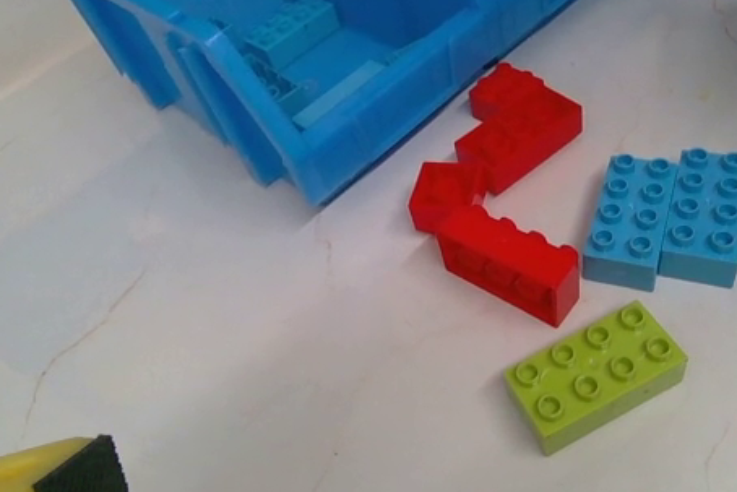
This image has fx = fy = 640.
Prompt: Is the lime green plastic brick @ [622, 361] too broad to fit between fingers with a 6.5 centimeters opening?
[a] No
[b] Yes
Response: [a]

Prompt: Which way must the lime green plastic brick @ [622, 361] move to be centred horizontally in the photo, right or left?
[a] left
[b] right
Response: [a]

